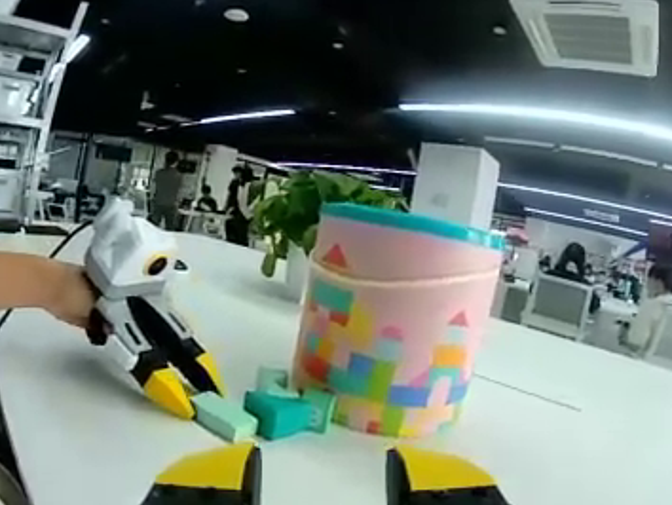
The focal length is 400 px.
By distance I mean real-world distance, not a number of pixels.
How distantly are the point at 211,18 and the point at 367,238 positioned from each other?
12.285 feet

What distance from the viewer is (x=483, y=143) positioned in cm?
527.1

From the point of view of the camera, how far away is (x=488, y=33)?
8.644ft

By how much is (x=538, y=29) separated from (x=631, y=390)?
2.427 m

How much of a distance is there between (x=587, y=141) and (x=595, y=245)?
5.543ft

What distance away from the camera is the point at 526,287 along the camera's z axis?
116.82 inches

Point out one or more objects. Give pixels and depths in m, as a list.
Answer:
- tub (395, 323): 0.338 m

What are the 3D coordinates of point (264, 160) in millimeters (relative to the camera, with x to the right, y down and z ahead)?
(-995, -1314, 5500)

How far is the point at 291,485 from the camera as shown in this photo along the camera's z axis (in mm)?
246

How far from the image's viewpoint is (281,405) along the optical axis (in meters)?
0.311

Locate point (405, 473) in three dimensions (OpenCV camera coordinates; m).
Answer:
(0.019, 0.058, 0.093)

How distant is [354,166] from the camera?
550.9cm

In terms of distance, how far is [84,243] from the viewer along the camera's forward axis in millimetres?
1049

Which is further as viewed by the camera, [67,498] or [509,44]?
[509,44]

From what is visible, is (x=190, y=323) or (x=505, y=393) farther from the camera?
(x=190, y=323)

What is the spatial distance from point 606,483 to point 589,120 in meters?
4.111

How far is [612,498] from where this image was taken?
24.5 centimetres

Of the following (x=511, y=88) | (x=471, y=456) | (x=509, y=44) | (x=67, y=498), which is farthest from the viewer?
(x=511, y=88)
